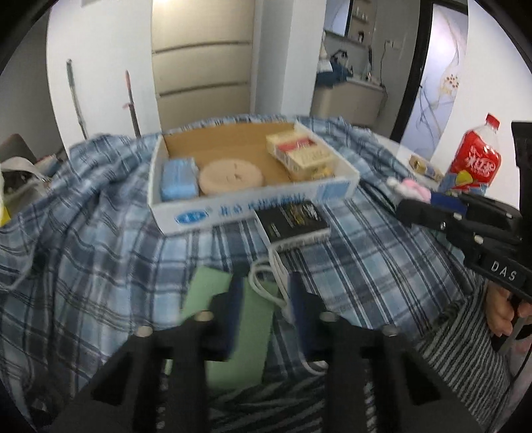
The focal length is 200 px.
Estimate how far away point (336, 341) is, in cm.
6.3
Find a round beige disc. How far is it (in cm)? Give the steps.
Position in the image: (231, 175)
Edges: (198, 180), (260, 169)
Apparent span = √((260 − 198)² + (180 − 169)²) = 63 px
Physical span ≈ 7.9 cm
Depth = focal length × physical span / apparent span = 200 × 7.9 / 63 = 25.1 cm
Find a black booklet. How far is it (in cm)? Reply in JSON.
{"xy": [293, 221], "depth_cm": 19.2}
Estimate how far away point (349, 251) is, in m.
0.200
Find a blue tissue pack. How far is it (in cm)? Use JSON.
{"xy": [178, 178], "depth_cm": 21.7}
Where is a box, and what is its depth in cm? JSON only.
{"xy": [250, 209], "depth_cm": 20.5}
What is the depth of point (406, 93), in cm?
126.8
